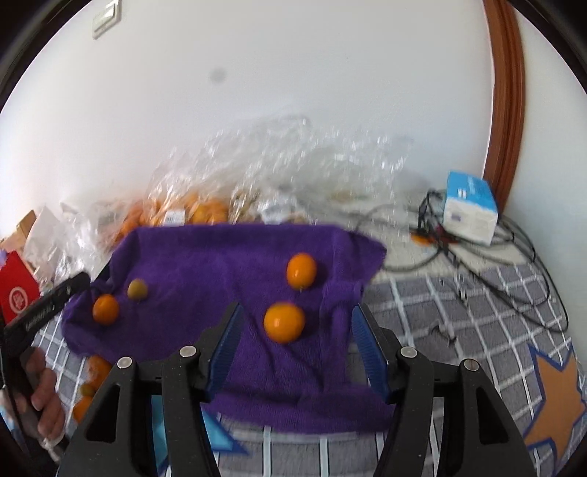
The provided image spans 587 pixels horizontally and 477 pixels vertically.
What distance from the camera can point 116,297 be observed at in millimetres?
236

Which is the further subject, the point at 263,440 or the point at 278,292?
the point at 278,292

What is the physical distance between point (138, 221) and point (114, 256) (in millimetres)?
128

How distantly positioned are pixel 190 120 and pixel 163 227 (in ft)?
0.66

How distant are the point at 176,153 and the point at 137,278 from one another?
21.0cm

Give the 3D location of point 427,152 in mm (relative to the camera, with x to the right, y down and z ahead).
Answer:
(244, -182, 349)

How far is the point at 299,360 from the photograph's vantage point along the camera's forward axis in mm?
174

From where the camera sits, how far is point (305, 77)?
286mm

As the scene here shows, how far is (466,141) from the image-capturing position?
1.055ft

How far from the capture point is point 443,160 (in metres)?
0.35

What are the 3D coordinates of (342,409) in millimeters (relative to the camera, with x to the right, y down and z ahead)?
(28, 101, 115)

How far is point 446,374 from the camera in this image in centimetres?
6.1

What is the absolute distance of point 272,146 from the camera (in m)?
0.33

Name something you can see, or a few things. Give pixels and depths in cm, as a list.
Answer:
- purple cloth (219, 257): 28.5 cm

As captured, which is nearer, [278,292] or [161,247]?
[278,292]

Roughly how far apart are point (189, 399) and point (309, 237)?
227 millimetres

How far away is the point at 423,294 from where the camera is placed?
0.686 feet

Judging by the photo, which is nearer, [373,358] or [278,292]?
[373,358]
